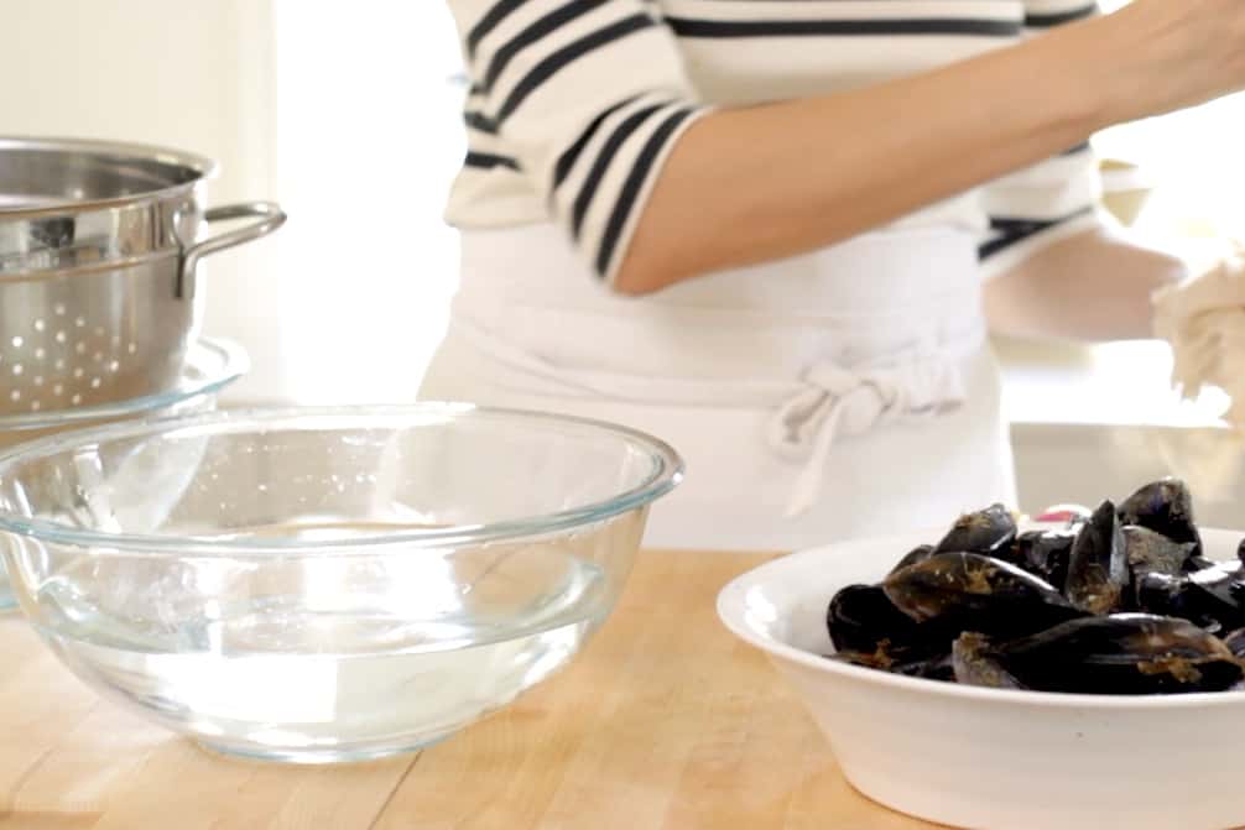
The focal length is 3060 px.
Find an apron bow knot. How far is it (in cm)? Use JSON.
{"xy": [855, 410], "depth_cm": 184.5}
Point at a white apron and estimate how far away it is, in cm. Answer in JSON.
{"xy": [758, 380], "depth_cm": 185.1}
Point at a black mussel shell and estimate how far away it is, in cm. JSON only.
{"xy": [1123, 658], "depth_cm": 123.2}
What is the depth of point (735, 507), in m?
1.863
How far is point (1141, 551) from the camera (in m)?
1.312
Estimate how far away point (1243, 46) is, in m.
1.721
